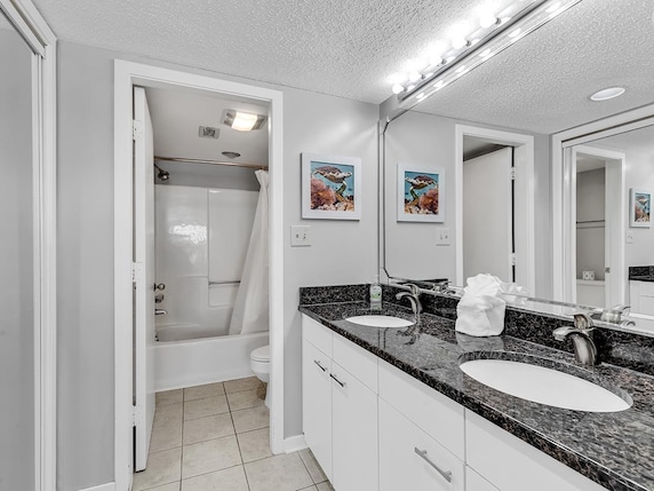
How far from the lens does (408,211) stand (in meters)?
1.95

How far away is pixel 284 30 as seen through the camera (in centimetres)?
142

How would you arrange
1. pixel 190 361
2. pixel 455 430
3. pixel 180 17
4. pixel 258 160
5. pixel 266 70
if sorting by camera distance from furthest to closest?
pixel 258 160 > pixel 190 361 > pixel 266 70 > pixel 180 17 > pixel 455 430

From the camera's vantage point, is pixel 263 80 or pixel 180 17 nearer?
pixel 180 17

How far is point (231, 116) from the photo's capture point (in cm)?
245

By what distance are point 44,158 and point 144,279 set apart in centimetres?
68

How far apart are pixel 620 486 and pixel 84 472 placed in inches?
79.1

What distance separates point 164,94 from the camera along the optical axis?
2083 millimetres

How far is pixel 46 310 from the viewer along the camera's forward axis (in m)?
1.46

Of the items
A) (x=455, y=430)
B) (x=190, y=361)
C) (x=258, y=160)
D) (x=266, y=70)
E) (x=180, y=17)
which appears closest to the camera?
(x=455, y=430)

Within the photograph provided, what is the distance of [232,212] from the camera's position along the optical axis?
3746mm

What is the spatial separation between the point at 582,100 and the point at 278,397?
76.5 inches

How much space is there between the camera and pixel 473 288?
1385 mm

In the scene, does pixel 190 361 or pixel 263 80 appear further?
pixel 190 361

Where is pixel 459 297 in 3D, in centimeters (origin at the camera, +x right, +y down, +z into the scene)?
(63, 25, 157)

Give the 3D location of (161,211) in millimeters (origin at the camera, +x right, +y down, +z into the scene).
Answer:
(-1717, -357, 3496)

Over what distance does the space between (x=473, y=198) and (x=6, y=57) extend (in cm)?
199

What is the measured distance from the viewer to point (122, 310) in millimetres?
1615

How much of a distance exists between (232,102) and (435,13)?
1.33m

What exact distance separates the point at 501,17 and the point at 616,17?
39 centimetres

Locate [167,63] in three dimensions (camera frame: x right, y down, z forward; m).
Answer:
(-0.80, -0.92, 1.69)

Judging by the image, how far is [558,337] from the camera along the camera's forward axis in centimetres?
98
